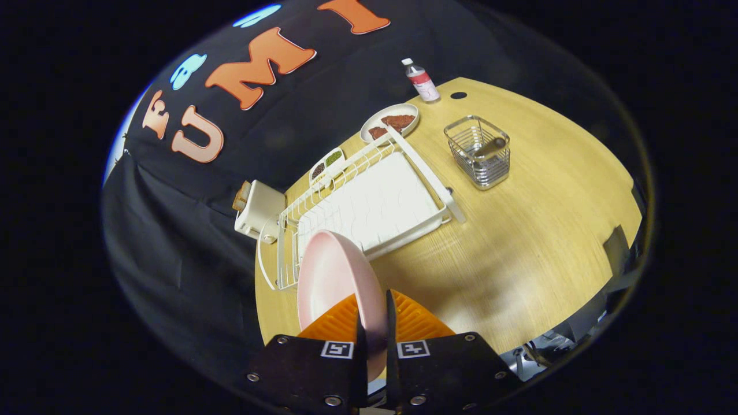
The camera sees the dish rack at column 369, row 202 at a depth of 40 centimeters.
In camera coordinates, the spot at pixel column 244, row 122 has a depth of 53 centimeters.
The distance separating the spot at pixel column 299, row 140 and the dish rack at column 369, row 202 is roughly 48 centimeters.
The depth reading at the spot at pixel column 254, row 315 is 73 centimeters.
